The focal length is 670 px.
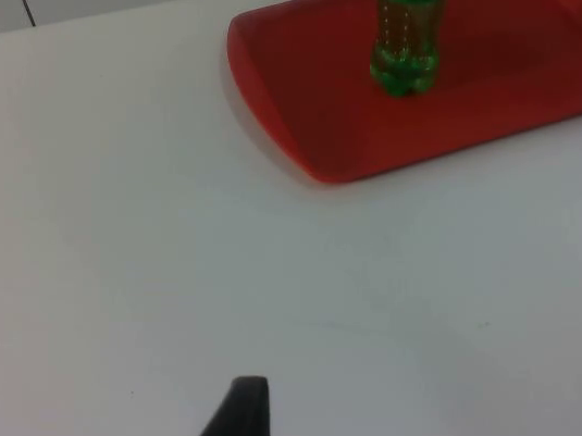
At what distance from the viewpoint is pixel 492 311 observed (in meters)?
0.461

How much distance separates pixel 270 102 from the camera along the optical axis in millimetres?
581

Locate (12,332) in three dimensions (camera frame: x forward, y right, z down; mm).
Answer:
(463, -193, 79)

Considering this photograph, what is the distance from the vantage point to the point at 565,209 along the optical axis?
0.519 meters

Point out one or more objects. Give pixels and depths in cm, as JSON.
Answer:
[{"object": "tray", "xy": [305, 96], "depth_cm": 61.4}]

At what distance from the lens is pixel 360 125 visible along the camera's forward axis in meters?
0.584

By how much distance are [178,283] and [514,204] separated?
26.4 cm

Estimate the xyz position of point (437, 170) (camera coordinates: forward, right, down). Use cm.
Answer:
(55.1, 12.1, -3.9)

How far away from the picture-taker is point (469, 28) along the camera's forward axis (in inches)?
26.50

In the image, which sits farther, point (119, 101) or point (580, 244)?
point (119, 101)

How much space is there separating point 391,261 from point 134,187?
219mm

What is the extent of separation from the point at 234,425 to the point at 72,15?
69.4 centimetres

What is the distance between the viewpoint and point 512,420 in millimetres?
409

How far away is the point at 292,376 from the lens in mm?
433

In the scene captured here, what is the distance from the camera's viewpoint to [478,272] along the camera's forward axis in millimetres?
482

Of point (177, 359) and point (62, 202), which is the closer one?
point (177, 359)

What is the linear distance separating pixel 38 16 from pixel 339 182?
1.253ft
